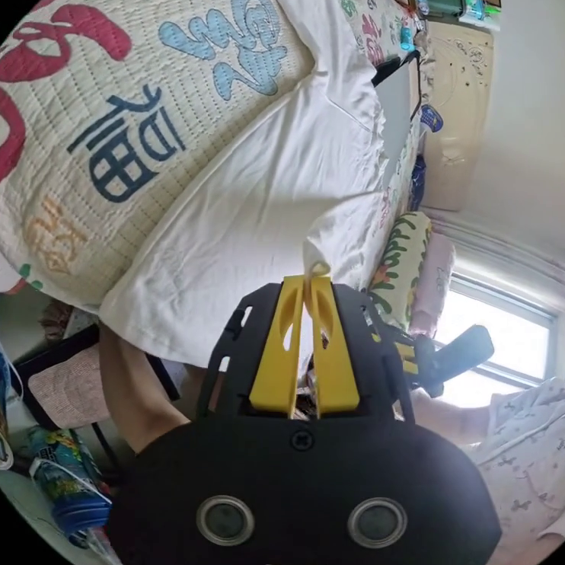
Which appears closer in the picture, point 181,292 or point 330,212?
point 181,292

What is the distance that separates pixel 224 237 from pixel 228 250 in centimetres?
2.0

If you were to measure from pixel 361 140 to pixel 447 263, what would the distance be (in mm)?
1635

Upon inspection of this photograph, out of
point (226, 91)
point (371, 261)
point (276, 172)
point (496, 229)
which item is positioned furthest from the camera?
point (496, 229)

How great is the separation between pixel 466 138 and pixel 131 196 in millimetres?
3031

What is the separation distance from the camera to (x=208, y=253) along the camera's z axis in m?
0.28

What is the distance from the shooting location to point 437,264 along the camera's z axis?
1509mm

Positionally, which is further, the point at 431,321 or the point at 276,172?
the point at 431,321

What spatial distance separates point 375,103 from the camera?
500mm

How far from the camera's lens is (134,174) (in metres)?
0.17

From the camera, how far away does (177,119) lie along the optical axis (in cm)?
17.7

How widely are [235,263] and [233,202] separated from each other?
0.09 m

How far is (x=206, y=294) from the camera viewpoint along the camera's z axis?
0.29 m

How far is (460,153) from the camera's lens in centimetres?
168.5

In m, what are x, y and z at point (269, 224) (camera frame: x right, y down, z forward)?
(-0.022, -0.097, 0.351)

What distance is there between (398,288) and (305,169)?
127.9 centimetres

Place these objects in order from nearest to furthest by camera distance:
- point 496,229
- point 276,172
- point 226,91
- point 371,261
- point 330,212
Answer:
point 226,91, point 276,172, point 330,212, point 371,261, point 496,229

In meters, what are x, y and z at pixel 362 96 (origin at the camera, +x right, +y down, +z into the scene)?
(0.209, -0.524, 0.429)

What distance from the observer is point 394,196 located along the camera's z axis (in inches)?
50.46

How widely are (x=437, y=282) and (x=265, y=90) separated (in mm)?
1774

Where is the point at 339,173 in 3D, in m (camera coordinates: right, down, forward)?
(0.139, -0.272, 0.478)

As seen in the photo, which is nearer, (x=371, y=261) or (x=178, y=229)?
(x=178, y=229)

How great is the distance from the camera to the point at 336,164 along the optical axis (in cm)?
45.0
